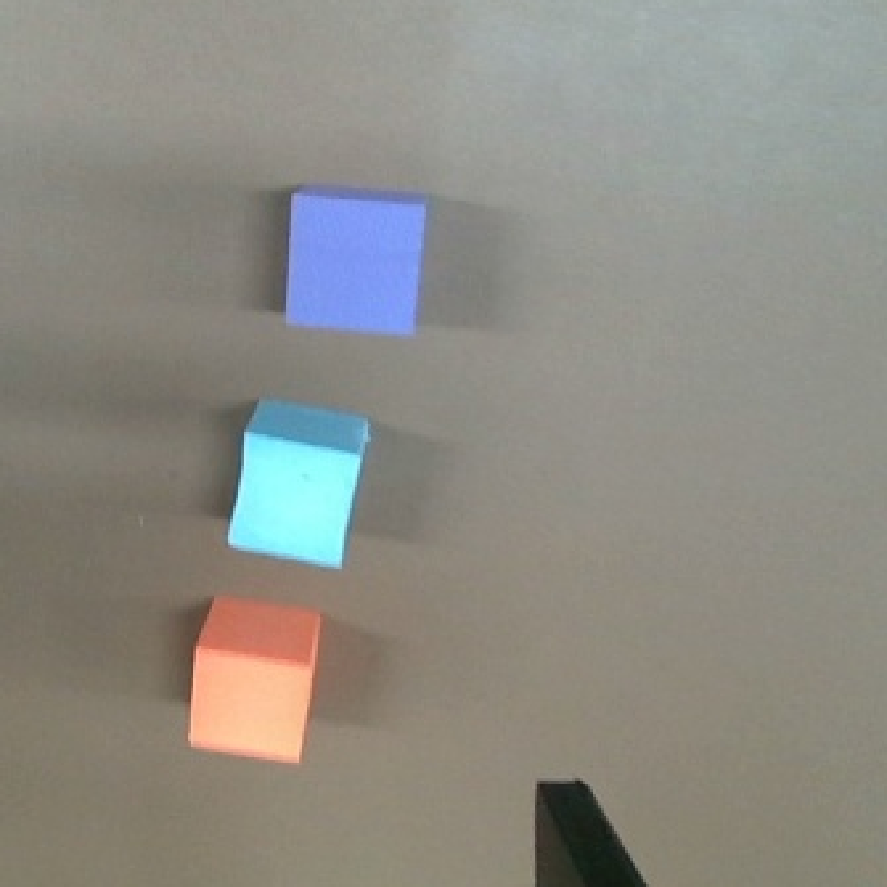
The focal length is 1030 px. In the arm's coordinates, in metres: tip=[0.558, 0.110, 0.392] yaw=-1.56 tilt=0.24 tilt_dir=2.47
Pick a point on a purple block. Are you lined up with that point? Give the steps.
Purple block: at (358, 239)
Spot straight below the gripper: (389, 318)
Offset right in the picture ≈ -0.010 m
Offset up in the picture ≈ 0.048 m
Picture right, in the arm's axes = (cos(yaw), sin(yaw)) = (cos(-1.56), sin(-1.56)) = (0.011, -1.000)
Picture up, in the arm's axes = (-sin(yaw), cos(yaw)) = (1.000, 0.011)
Move = offset right * picture right + offset up * picture up = -0.010 * (0.011, -1.000) + 0.048 * (1.000, 0.011) = (0.048, 0.011) m
New position = tip + move = (0.558, 0.110) + (0.048, 0.011) = (0.606, 0.121) m
Distance to move = sqrt(0.048^2 + 0.011^2) = 0.049 m
Lined up (within 0.02 m)? 0.049 >= 0.02, so no
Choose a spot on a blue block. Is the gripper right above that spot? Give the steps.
Blue block: at (305, 451)
Spot straight below the gripper: (389, 318)
Offset right in the picture ≈ -0.038 m
Offset up in the picture ≈ -0.056 m
Picture right, in the arm's axes = (cos(yaw), sin(yaw)) = (cos(-1.56), sin(-1.56)) = (0.011, -1.000)
Picture up, in the arm's axes = (-sin(yaw), cos(yaw)) = (1.000, 0.011)
Move = offset right * picture right + offset up * picture up = -0.038 * (0.011, -1.000) + (-0.056) * (1.000, 0.011) = (-0.056, 0.037) m
New position = tip + move = (0.558, 0.110) + (-0.056, 0.037) = (0.502, 0.147) m
Distance to move = sqrt((-0.056)^2 + 0.037^2) = 0.067 m
Lined up (within 0.02 m)? 0.067 >= 0.02, so no
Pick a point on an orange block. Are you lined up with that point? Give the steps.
Orange block: at (252, 676)
Spot straight below the gripper: (389, 318)
Offset right in the picture ≈ -0.067 m
Offset up in the picture ≈ -0.182 m
Picture right, in the arm's axes = (cos(yaw), sin(yaw)) = (cos(-1.56), sin(-1.56)) = (0.011, -1.000)
Picture up, in the arm's axes = (-sin(yaw), cos(yaw)) = (1.000, 0.011)
Move = offset right * picture right + offset up * picture up = -0.067 * (0.011, -1.000) + (-0.182) * (1.000, 0.011) = (-0.183, 0.065) m
New position = tip + move = (0.558, 0.110) + (-0.183, 0.065) = (0.375, 0.175) m
Distance to move = sqrt((-0.183)^2 + 0.065^2) = 0.194 m
Lined up (within 0.02 m)? 0.194 >= 0.02, so no
